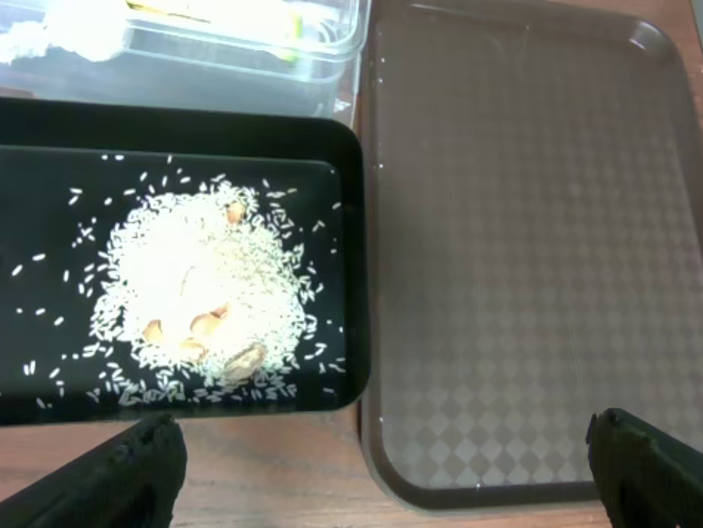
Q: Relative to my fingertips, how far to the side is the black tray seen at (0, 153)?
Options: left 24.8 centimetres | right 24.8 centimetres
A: left 24.8 centimetres
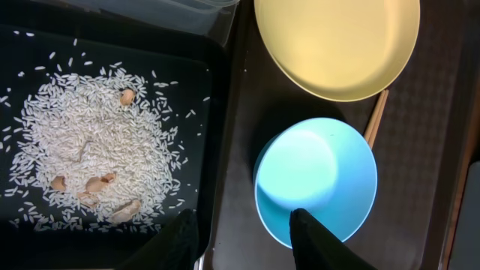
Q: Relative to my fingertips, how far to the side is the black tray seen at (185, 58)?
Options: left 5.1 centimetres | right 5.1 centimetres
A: left 5.1 centimetres
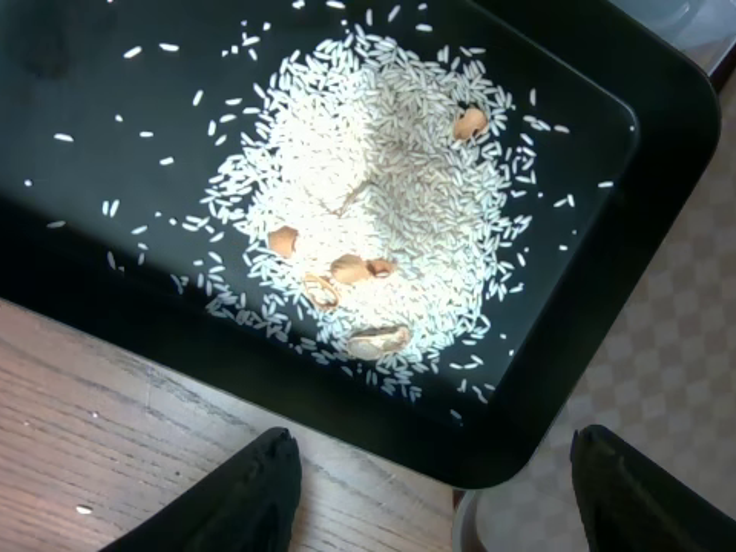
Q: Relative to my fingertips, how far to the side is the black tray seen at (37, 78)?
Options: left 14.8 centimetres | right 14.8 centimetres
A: left 14.8 centimetres
